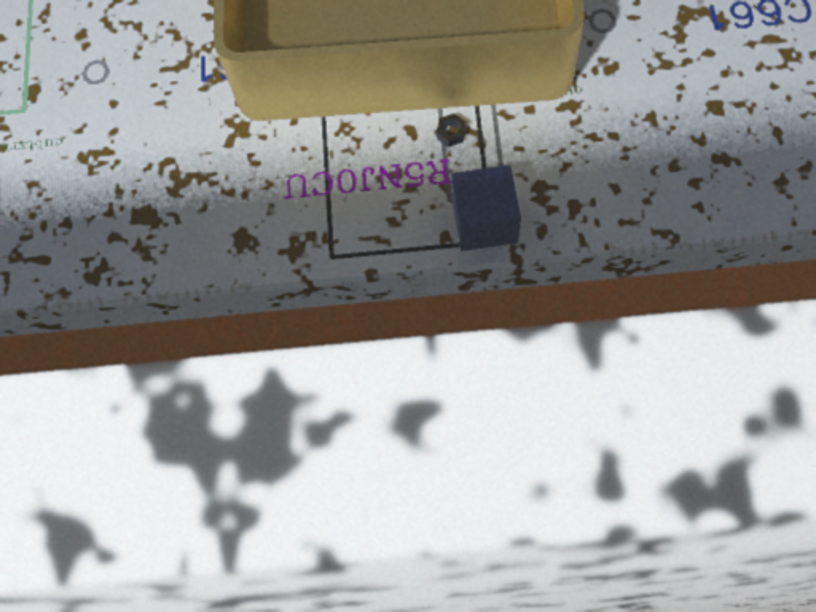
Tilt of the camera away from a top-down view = 21°
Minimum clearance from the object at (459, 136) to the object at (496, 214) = 3 centimetres
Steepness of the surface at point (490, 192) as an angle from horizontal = 0°
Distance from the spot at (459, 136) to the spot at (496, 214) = 5 centimetres
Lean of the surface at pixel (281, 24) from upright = 90°
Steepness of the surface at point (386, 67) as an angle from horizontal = 90°
